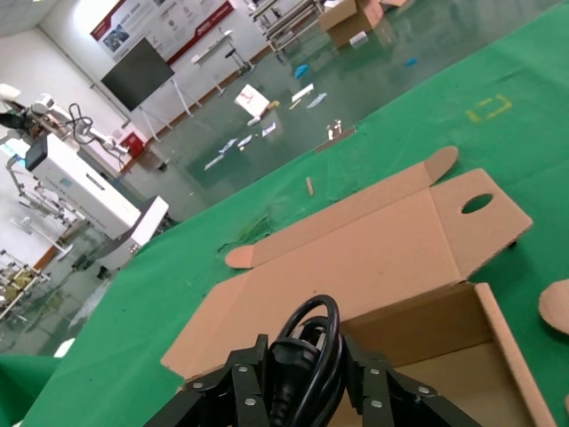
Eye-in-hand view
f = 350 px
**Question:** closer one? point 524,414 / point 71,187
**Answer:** point 524,414

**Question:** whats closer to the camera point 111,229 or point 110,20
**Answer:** point 111,229

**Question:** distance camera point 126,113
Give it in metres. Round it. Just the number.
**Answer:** 7.8

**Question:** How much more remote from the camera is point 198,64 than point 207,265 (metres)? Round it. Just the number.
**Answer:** 6.5

